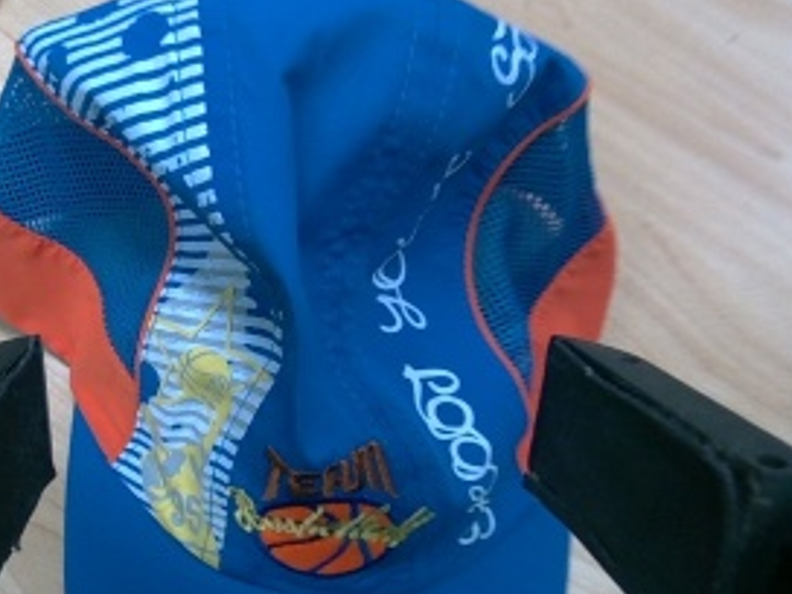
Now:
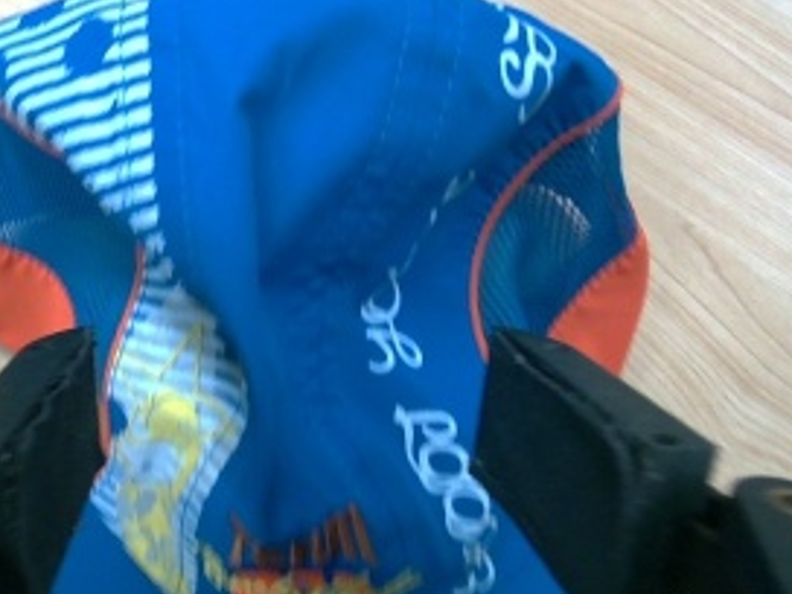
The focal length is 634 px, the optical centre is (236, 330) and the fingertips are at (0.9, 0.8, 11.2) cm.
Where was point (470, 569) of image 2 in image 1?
[473, 517]
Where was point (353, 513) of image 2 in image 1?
[376, 450]
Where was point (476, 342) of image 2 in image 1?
[471, 310]
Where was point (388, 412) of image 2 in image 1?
[399, 367]
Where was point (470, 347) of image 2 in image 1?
[465, 315]
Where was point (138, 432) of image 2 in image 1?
[170, 391]
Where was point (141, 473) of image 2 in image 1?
[171, 433]
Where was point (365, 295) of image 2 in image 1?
[376, 264]
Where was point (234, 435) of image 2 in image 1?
[267, 379]
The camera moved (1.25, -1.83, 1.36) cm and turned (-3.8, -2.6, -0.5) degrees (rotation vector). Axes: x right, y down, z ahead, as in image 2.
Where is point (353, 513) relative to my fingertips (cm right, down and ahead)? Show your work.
Match in image 1: (376, 450)
Lens distortion: small
Corrected for the turn = (376, 450) rotated by (3.8, 2.6, 0.5) degrees = (404, 409)
Shift in y = 409 − 513 = -104 px
Pixels from centre = 409 − 330 = 79 px
Depth = (focal length × move down − pixels from centre × move ahead) ÷ shift = (634 × (-1.83) − 79 × 1.36) ÷ (-104) = (-1160.22 − 107.44) ÷ (-104) = -1267.66 ÷ (-104) = 12.2 cm
Right of the camera = (x − centre x) × depth ÷ focal length = (353 − 236) × 12.2 ÷ 634 = 2.3 cm
Down from the camera = (y − centre y) × depth ÷ focal length = (513 − 330) × 12.2 ÷ 634 = 3.5 cm
Offset = (right, down, depth) − fingertips = (2.3, 3.5, 12.2) − (0.9, 0.8, 11.2) = (1.4, 2.7, 1.0) cm
Between the fingers? no
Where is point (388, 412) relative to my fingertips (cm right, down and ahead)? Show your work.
Match in image 1: (399, 367)
Lens distortion: small
Corrected for the turn = (399, 367) rotated by (3.8, 2.6, 0.5) degrees = (430, 327)
Shift in y = 327 − 412 = -85 px
Pixels from centre = 327 − 330 = -3 px
Depth = (focal length × move down − pixels from centre × move ahead) ÷ shift = (634 × (-1.83) − (-3) × 1.36) ÷ (-85) = (-1160.22 − (-4.08)) ÷ (-85) = -1156.14 ÷ (-85) = 13.6 cm
Right of the camera = (x − centre x) × depth ÷ focal length = (388 − 236) × 13.6 ÷ 634 = 3.3 cm
Down from the camera = (y − centre y) × depth ÷ focal length = (412 − 330) × 13.6 ÷ 634 = 1.8 cm
Offset = (right, down, depth) − fingertips = (3.3, 1.8, 13.6) − (0.9, 0.8, 11.2) = (2.4, 1.0, 2.4) cm
Between the fingers? no
